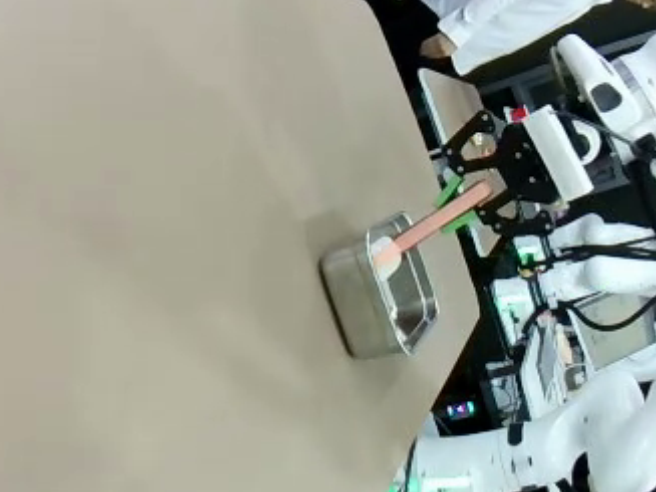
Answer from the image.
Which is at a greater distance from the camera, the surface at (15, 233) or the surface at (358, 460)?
The surface at (358, 460).
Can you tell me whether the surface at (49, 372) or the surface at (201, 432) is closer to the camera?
The surface at (49, 372).
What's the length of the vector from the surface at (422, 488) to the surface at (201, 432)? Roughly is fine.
793mm.
